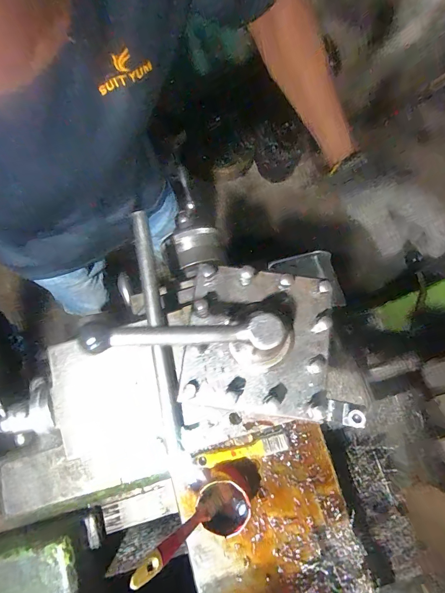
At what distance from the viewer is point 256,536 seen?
427 millimetres

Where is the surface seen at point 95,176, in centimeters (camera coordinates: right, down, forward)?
(-14.8, -14.0, 38.8)

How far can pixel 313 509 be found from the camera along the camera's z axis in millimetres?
432

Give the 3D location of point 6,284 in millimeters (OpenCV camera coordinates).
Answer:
(-915, -51, 1408)

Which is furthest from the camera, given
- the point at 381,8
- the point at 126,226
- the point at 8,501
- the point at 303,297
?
the point at 381,8

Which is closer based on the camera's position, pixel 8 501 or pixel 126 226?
pixel 8 501

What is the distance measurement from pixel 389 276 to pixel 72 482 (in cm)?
122.0

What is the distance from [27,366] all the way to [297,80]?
1364 mm

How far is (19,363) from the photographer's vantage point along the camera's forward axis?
1307mm

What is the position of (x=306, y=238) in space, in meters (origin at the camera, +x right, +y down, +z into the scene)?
(0.362, -0.251, 1.440)

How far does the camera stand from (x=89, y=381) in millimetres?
431

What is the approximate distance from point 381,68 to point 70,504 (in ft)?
5.27

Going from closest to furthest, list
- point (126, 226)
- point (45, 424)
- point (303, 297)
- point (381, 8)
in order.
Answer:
1. point (303, 297)
2. point (45, 424)
3. point (126, 226)
4. point (381, 8)

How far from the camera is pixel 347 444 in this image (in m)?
0.59

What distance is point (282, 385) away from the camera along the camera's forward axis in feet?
1.03

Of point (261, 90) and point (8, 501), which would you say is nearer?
point (8, 501)

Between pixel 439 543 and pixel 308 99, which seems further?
pixel 308 99

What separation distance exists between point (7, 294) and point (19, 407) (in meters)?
1.19

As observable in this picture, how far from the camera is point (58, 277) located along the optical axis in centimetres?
67.6

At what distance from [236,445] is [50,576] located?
0.29 metres

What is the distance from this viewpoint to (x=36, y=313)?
144.5 cm

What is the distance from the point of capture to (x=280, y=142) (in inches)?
51.63

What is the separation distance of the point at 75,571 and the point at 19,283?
4.257 ft
